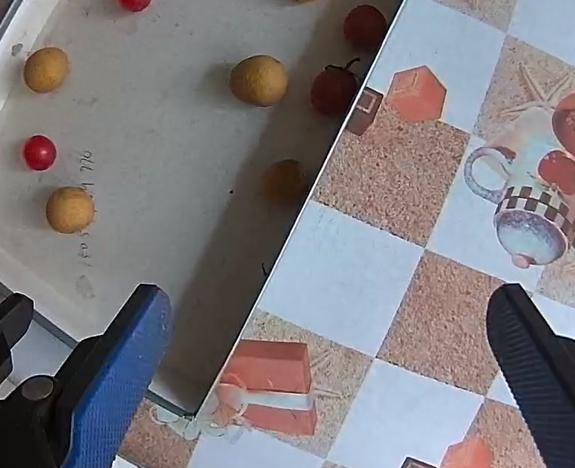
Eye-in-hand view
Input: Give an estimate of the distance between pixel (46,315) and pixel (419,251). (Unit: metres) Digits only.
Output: 0.200
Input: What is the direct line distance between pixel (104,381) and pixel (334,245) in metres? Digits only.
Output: 0.167
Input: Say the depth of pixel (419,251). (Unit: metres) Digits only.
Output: 0.234
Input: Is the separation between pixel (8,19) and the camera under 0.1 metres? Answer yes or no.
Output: no
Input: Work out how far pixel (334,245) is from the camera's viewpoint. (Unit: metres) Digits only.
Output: 0.239
